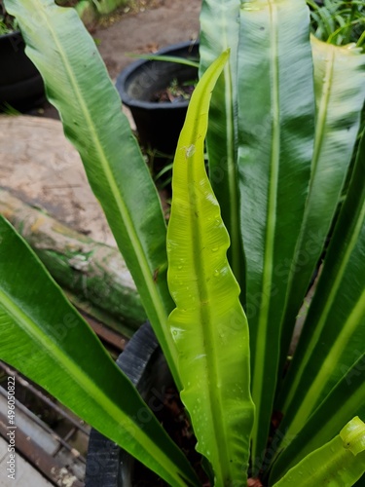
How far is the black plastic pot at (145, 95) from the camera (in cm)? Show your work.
Edges: (195, 41), (161, 152)
Physical size ~ 36.4 cm
Size in pixels = sqrt((195 - 161)**2 + (152 - 41)**2) = 116 px
Focal length ~ 450 px
Depth = focal length * physical size / size in pixels = 450 * 36.4 / 116 = 141.2 cm
